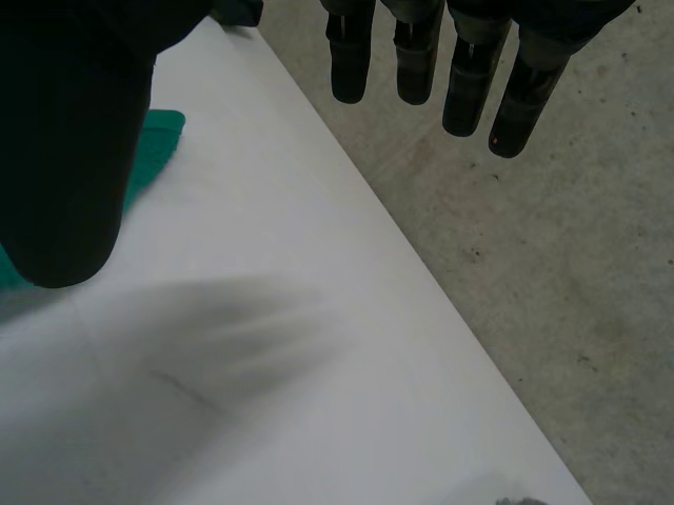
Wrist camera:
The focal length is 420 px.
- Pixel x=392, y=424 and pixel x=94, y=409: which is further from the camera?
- pixel x=392, y=424
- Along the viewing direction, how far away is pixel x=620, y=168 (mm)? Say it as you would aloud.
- five hundred thirty-eight millimetres
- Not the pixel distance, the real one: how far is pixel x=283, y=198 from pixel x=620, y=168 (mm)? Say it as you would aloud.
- four hundred forty-three millimetres
